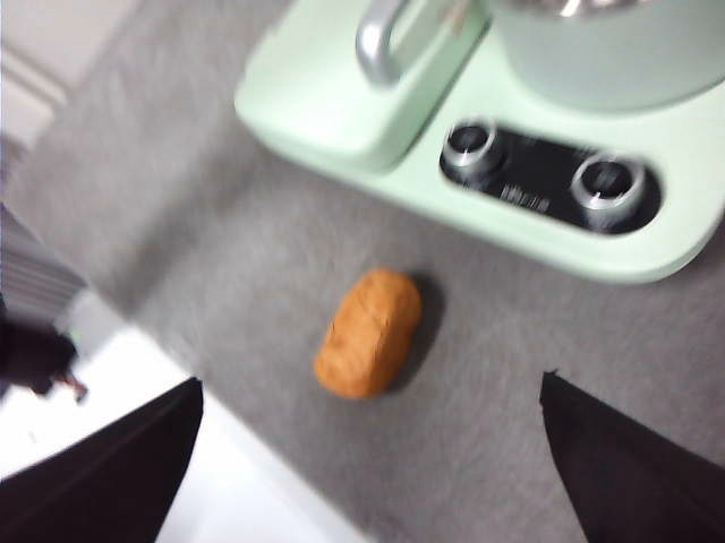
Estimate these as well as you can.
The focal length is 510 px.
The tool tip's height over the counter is 21.6 cm.
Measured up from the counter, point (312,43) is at 8.7 cm.
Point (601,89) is 7.8 cm above the counter.
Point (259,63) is 8.6 cm above the counter.
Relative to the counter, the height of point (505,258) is 0.0 cm.
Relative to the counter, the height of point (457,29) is 7.8 cm.
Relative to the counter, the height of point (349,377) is 4.3 cm.
